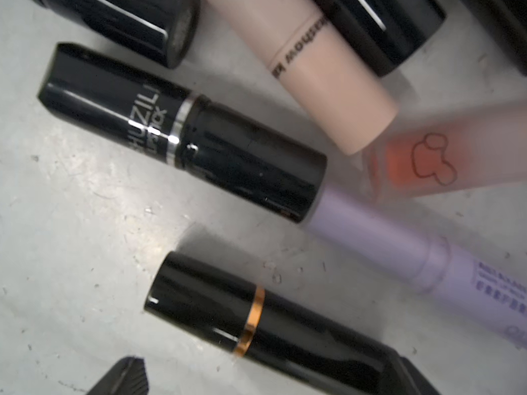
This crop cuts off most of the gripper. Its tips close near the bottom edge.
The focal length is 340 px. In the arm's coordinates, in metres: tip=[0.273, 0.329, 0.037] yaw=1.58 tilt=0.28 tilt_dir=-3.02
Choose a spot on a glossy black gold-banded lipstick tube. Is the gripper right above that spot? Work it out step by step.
Glossy black gold-banded lipstick tube: at (243, 308)
Spot straight below the gripper: (265, 365)
Gap right in the image ≈ -0.006 m
Gap up in the image ≈ 0.016 m
Image right, in the arm's axes = (cos(yaw), sin(yaw)) = (cos(1.58), sin(1.58)) = (-0.009, 1.000)
Image up, in the arm's axes = (-sin(yaw), cos(yaw)) = (-1.000, -0.009)
Move = gap right * image right + gap up * image up = -0.006 * (-0.009, 1.000) + 0.016 * (-1.000, -0.009) = (-0.016, -0.006) m
Goal = tip + move = (0.273, 0.329) + (-0.016, -0.006) = (0.257, 0.323) m
Length of the move = sqrt((-0.016)^2 + (-0.006)^2) = 0.017 m
Lined up (within 0.02 m)? 0.017 < 0.02, so yes
